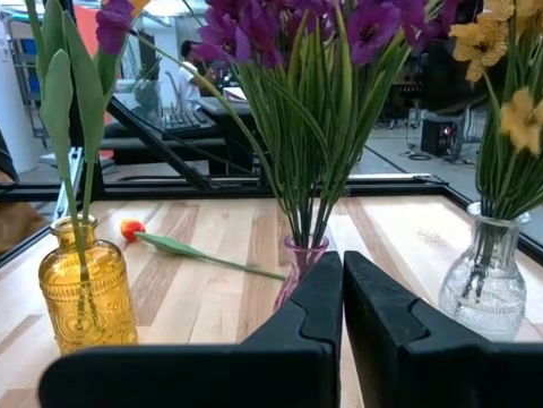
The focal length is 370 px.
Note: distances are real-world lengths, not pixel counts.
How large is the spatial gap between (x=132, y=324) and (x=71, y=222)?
0.374 feet

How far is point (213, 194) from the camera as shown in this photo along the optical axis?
78.7 cm

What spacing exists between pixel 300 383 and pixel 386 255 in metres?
0.52

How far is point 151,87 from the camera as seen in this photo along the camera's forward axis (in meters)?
1.28

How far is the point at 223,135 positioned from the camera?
106.7 centimetres

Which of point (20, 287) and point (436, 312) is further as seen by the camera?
point (20, 287)

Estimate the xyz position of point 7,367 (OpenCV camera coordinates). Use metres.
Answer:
(-0.232, 0.144, 0.342)

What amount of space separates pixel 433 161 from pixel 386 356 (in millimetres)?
4741

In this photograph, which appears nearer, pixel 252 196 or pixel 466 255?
pixel 466 255

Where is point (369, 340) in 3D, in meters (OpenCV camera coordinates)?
(0.020, 0.028, 0.073)

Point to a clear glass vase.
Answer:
(487, 288)

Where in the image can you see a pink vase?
[304,266]

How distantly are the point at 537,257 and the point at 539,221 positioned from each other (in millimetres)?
2992

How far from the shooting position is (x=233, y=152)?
3.511 ft

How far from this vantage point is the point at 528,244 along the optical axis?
518 mm

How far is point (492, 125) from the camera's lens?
0.27 meters

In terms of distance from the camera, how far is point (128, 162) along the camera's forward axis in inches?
43.34

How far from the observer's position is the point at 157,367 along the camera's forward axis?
0.04 metres

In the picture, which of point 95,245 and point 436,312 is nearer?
point 436,312
